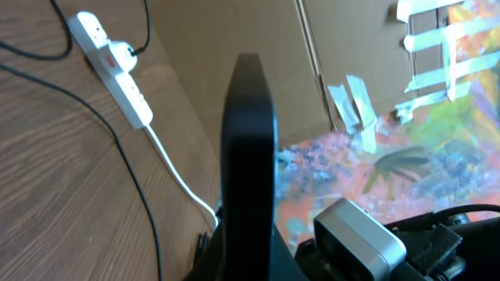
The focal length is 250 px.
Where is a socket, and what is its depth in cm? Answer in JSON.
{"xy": [113, 62], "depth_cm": 40.5}
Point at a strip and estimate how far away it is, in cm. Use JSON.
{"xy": [483, 62], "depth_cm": 88.8}
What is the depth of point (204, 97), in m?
0.866
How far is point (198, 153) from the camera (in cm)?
77.1
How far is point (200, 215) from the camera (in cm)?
63.8
